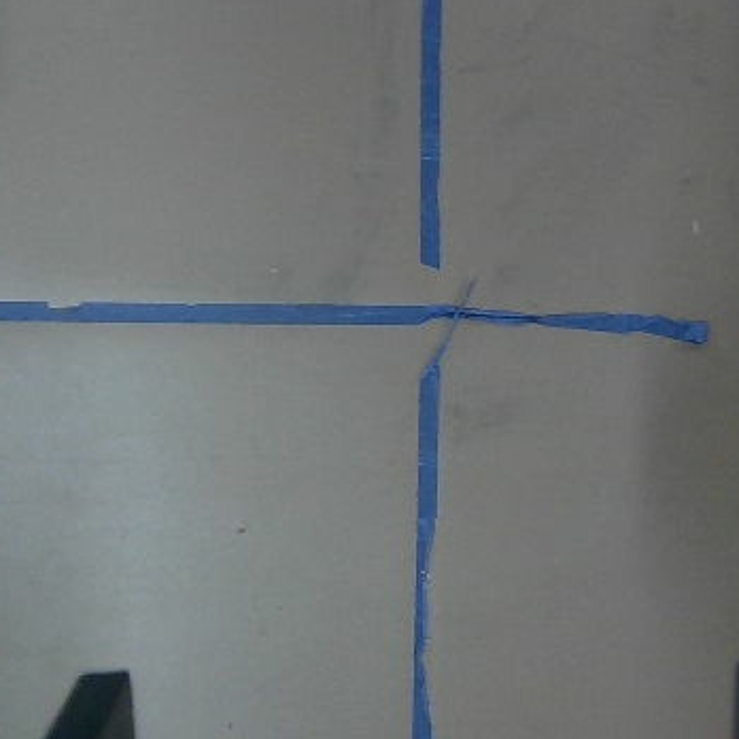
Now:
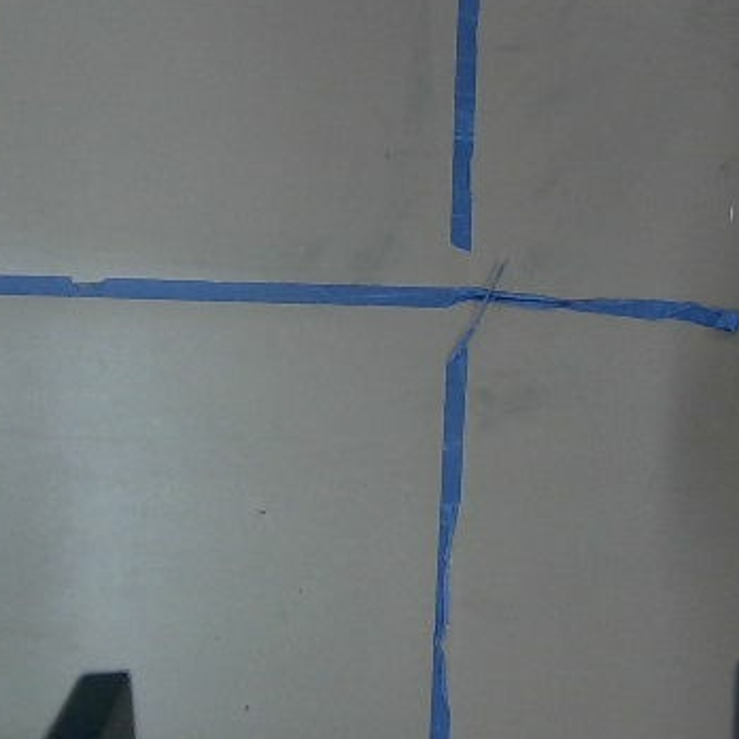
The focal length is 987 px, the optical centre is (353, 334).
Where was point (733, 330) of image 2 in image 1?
[701, 342]
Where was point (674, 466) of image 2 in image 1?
[646, 477]
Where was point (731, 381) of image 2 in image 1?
[700, 391]
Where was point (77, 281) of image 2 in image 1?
[54, 306]
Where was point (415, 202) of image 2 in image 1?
[384, 222]
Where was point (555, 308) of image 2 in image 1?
[525, 324]
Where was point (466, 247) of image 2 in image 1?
[435, 265]
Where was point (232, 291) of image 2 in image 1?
[207, 314]
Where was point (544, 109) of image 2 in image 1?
[509, 128]
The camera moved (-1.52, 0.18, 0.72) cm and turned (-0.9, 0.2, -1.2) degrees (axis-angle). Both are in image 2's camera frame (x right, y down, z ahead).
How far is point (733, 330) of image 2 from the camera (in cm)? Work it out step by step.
Same point in image 1: (701, 342)
Lens distortion: small
Without the rotation = (701, 342) rotated by (0.9, -0.2, 1.2) degrees = (697, 334)
Parallax in x = 697 − 733 = -36 px
Pixels from centre = 697 − 353 = 344 px
Depth = (focal length × move right − pixels from centre × move ahead) / parallax = (987 × (-1.52) − 344 × 0.72) / (-36) = (-1500.24 − 247.68) / (-36) = -1747.92 / (-36) = 48.6 cm
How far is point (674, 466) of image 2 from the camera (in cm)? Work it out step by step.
Same point in image 1: (646, 477)
Lens distortion: small
Without the rotation = (646, 477) rotated by (0.9, -0.2, 1.2) degrees = (639, 467)
Parallax in x = 639 − 674 = -35 px
Pixels from centre = 639 − 353 = 286 px
Depth = (focal length × move right − pixels from centre × move ahead) / parallax = (987 × (-1.52) − 286 × 0.72) / (-35) = (-1500.24 − 205.92) / (-35) = -1706.16 / (-35) = 48.7 cm
